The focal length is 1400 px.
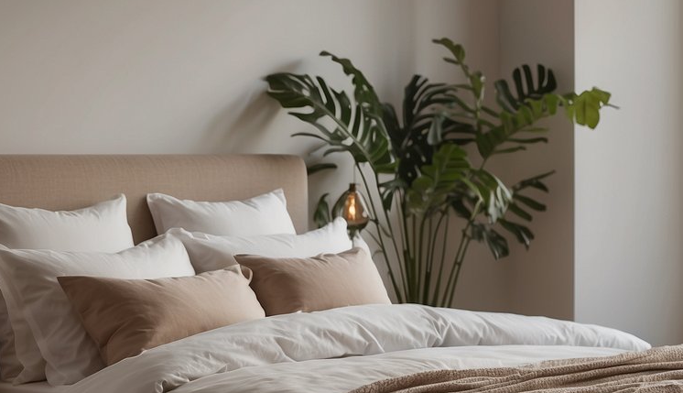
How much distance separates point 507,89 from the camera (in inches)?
243

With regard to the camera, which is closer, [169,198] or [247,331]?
[247,331]

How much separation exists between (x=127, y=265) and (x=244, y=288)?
0.37 m

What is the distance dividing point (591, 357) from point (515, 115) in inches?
88.8

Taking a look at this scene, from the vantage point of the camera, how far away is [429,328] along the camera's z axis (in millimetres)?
4285

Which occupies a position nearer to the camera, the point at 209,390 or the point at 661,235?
the point at 209,390

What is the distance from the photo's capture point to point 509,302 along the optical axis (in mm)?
6587

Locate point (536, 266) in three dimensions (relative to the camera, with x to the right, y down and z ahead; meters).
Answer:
(0.90, 0.32, 6.43)

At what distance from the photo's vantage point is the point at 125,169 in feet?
16.3

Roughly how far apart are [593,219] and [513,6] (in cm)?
107

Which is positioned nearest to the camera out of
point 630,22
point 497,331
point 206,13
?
point 497,331

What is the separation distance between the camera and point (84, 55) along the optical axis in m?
5.02

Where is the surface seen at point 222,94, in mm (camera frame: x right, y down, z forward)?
(-466, -396, 5505)

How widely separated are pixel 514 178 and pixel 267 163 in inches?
57.4

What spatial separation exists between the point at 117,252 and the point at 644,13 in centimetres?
314

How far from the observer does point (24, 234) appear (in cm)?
437

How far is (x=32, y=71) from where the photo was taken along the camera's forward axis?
4.84 metres

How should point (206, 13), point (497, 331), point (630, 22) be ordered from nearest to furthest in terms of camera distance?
point (497, 331) < point (206, 13) < point (630, 22)

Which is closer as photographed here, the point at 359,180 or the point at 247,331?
the point at 247,331

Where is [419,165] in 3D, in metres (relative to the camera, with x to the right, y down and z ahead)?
(0.34, -0.14, 6.14)

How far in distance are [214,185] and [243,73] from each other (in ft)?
1.83

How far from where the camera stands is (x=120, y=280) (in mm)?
4142

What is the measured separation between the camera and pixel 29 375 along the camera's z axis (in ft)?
13.9
